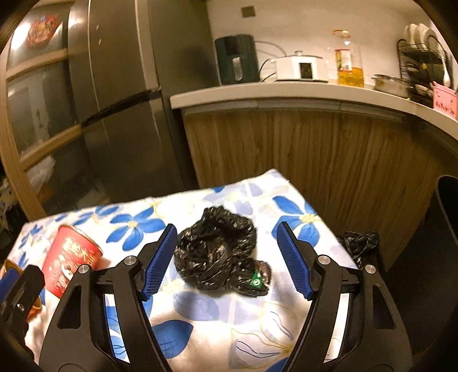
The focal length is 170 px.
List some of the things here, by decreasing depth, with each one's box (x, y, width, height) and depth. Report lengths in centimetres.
1. dark green air fryer: [215, 34, 45, 51], 71.1 cm
2. white toaster: [275, 51, 53, 31], 60.1 cm
3. black plastic bag: [337, 231, 47, 41], 48.2 cm
4. black plastic bag: [174, 206, 97, 90], 13.9 cm

